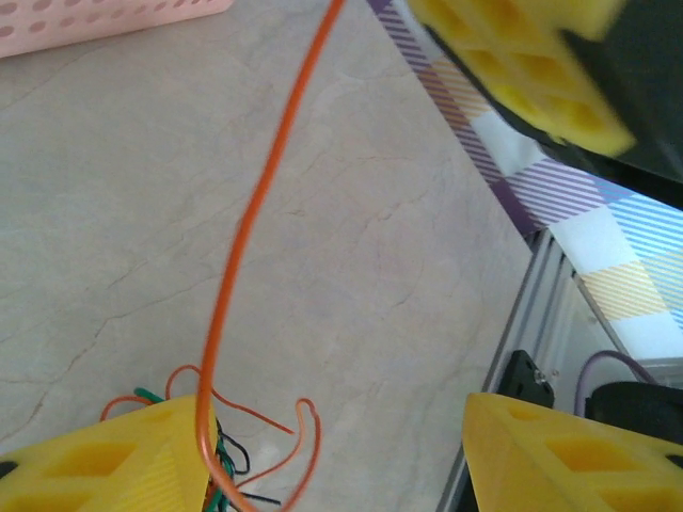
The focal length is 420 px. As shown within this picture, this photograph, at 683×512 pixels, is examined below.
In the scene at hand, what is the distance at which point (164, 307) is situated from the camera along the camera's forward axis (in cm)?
22.2

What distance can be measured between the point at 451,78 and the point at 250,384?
44.7 cm

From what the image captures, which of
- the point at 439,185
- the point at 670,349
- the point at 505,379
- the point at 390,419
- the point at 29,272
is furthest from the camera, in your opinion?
the point at 670,349

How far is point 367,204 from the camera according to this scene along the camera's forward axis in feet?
1.140

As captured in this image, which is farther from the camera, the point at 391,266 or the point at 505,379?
the point at 505,379

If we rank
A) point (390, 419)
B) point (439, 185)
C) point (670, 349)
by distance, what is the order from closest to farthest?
point (390, 419)
point (439, 185)
point (670, 349)

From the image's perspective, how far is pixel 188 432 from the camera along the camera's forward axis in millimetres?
79

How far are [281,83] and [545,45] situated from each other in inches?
11.72

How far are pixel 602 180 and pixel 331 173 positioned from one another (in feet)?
1.180

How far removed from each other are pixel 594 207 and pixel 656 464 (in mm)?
538

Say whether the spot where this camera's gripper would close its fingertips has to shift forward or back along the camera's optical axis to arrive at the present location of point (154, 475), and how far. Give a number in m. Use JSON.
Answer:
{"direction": "back", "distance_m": 0.028}

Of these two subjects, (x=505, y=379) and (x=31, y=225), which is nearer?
(x=31, y=225)

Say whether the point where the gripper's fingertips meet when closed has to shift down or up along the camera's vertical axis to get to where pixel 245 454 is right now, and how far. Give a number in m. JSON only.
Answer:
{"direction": "down", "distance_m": 0.072}

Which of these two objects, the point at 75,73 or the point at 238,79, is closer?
the point at 75,73

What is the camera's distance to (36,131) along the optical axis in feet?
0.683

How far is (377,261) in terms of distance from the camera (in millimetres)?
335

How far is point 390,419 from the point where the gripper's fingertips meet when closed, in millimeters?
220

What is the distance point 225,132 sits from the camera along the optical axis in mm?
280

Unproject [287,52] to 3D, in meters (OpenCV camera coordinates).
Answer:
(-0.039, -0.167, 0.341)

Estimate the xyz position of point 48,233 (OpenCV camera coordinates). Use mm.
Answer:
(-137, -12, 199)

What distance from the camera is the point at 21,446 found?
0.171 meters

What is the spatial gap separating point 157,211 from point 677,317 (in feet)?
2.071

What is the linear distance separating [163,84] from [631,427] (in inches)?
14.51

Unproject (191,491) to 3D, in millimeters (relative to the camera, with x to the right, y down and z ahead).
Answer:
(-28, 45, 80)

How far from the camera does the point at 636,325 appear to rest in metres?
0.576

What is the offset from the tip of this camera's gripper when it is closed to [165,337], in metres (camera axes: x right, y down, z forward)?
(-0.089, 0.007, 0.126)

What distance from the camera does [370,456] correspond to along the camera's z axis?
0.904ft
